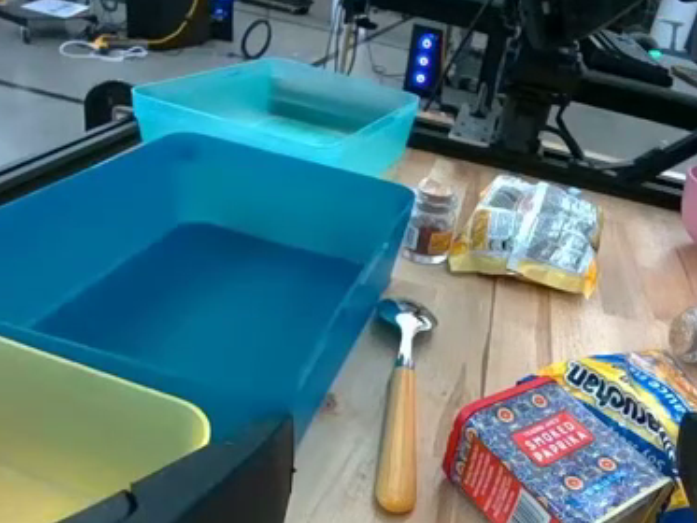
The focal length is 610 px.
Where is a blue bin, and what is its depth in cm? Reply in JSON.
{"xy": [275, 103], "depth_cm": 72.8}
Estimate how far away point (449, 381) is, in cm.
36.6
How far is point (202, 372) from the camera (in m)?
0.331
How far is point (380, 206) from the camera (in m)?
0.439
